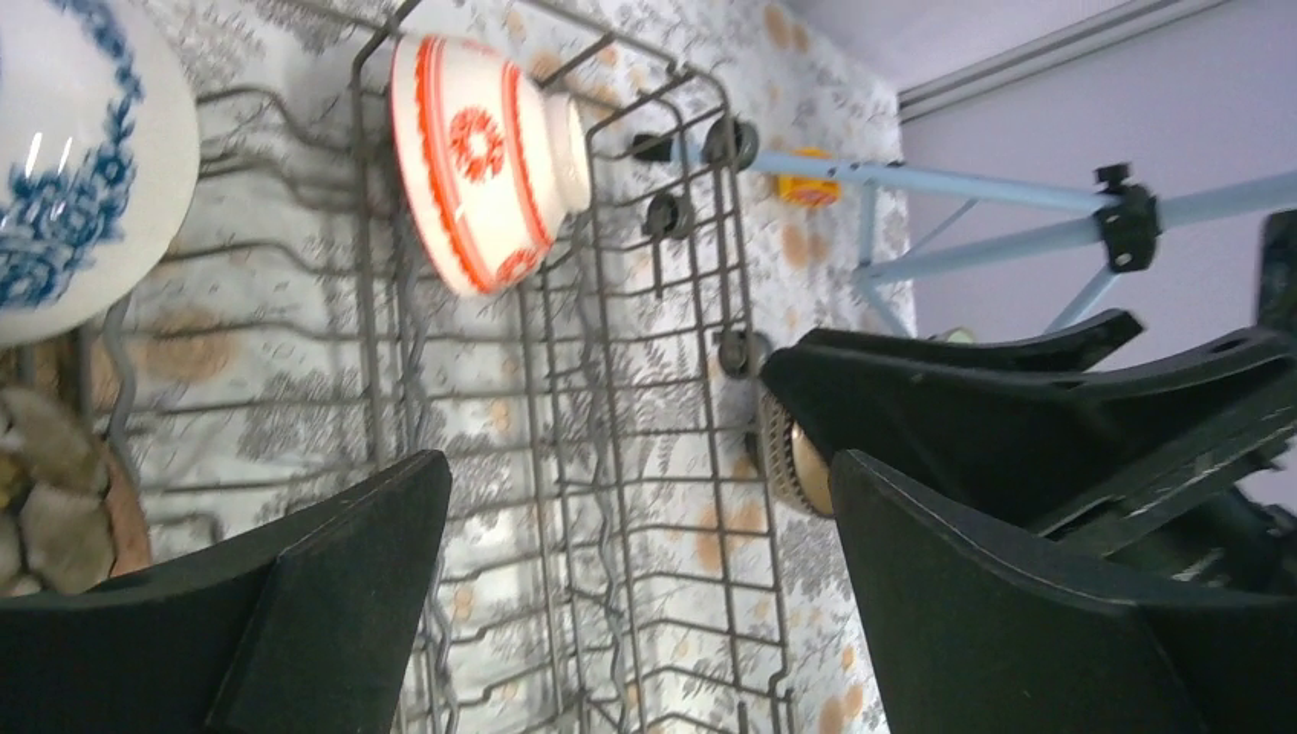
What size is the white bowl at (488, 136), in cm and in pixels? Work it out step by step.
Real span ≈ 9.7 cm
Edges: (476, 42), (509, 284)
Apparent span = √((509 − 476)² + (284 − 42)²) = 244 px
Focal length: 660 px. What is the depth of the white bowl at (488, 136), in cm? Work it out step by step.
Depth = focal length × real span / apparent span = 660 × 9.7 / 244 = 26.2 cm
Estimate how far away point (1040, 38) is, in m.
0.70
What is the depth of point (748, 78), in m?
0.55
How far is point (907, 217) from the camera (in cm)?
76.3
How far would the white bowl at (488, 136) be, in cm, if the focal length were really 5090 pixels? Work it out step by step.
Depth = focal length × real span / apparent span = 5090 × 9.7 / 244 = 202.3 cm
